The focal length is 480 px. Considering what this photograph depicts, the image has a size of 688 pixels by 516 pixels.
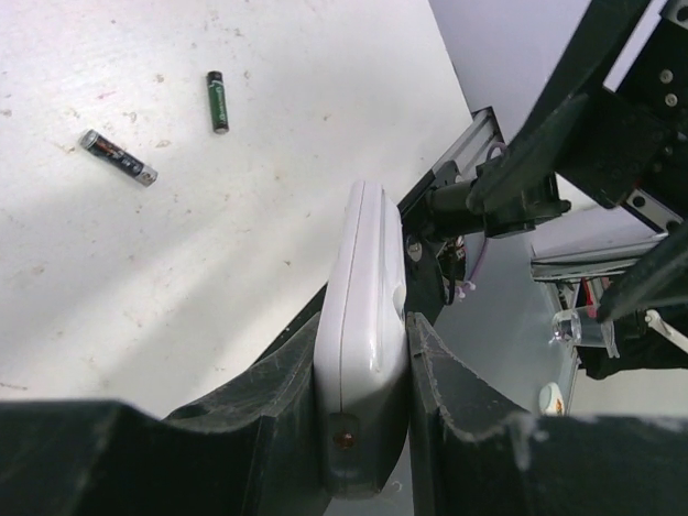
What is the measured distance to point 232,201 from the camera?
0.355m

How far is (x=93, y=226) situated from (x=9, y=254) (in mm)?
43

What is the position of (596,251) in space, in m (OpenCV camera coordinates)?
(0.445, -0.012, 0.801)

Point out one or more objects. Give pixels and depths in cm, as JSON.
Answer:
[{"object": "remote", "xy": [364, 271], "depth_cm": 12.9}]

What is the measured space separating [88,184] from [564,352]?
2.979 feet

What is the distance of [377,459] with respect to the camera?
0.354 feet

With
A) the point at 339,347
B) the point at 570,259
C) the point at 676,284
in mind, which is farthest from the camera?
the point at 570,259

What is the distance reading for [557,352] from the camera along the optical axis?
0.894 m

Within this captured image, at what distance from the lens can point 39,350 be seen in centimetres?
25.0

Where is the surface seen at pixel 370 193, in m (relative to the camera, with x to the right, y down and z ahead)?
(0.010, -0.025, 0.183)

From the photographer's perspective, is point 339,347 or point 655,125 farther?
point 655,125

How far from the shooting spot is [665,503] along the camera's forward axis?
1.06 inches

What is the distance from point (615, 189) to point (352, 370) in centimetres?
19.4

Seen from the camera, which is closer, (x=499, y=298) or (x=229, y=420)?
(x=229, y=420)

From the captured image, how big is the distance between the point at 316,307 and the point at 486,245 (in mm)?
366

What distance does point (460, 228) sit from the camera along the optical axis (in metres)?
0.539

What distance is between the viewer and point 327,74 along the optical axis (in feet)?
1.521

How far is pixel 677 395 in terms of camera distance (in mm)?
2304
